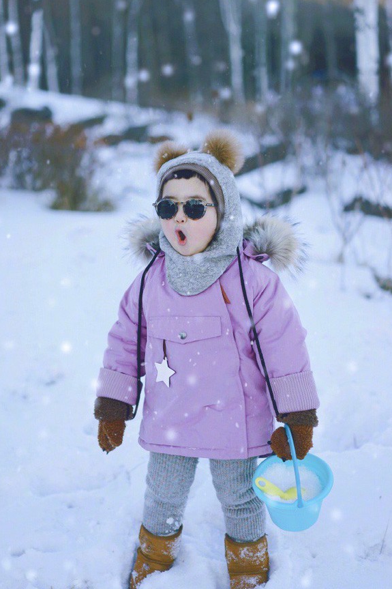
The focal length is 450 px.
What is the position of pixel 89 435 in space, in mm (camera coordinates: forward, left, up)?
(2415, 569, -755)

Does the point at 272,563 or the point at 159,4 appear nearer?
the point at 272,563

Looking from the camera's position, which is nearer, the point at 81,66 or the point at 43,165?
the point at 43,165

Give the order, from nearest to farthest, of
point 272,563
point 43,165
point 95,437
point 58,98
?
point 272,563, point 95,437, point 43,165, point 58,98

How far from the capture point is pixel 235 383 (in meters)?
1.50

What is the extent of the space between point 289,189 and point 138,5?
55.6 feet

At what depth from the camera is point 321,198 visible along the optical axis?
644 centimetres

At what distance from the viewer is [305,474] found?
1536 mm

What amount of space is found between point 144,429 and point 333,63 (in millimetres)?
18887

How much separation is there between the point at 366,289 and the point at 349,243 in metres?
1.09

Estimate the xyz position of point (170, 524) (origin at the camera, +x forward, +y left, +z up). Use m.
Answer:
(1.65, 0.09, -0.84)

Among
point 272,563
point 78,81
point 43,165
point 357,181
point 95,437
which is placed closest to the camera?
point 272,563

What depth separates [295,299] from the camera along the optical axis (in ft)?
11.7

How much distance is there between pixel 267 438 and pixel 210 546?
23.0 inches

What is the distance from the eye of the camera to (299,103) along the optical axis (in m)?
8.22

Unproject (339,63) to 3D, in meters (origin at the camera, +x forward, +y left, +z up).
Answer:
(18.01, -5.66, 9.14)

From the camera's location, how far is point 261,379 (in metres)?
1.56

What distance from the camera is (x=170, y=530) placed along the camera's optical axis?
1656 millimetres

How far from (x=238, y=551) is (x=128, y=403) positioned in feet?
2.10

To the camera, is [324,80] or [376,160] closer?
[376,160]

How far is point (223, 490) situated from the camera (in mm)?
1599

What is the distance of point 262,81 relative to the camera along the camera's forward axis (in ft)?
44.7

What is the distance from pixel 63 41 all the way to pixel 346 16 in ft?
39.9
